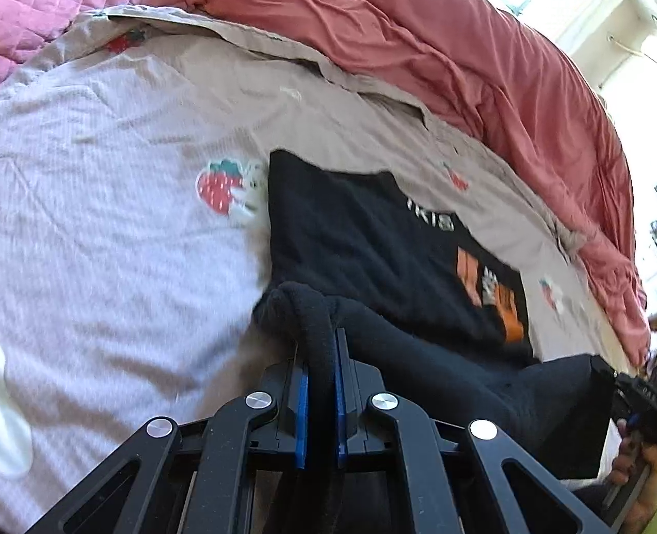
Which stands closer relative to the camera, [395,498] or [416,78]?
[395,498]

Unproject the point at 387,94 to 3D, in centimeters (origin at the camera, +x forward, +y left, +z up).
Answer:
(51.5, -11.1, 31.4)

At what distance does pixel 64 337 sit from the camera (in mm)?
137

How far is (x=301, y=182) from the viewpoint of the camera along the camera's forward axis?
283 mm

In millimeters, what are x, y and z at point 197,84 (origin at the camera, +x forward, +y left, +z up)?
(320, 159, 223)

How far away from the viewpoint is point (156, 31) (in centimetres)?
31.0

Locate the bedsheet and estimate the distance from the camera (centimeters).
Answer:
[87,191], 19.6 centimeters

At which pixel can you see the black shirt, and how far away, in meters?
[371,244], 0.282 meters

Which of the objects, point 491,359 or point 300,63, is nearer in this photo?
point 491,359

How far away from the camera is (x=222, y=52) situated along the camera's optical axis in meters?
0.363

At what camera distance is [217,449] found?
0.198ft

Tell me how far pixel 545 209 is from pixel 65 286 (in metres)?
0.922

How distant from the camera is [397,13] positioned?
0.488 meters

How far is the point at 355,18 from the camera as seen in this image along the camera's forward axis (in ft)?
1.503

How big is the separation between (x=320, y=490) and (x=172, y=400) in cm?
11.3

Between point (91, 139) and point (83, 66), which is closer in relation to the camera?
point (91, 139)

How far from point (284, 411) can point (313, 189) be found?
23.2cm

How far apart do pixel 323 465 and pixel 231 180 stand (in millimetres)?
251

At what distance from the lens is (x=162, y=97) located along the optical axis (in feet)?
0.920
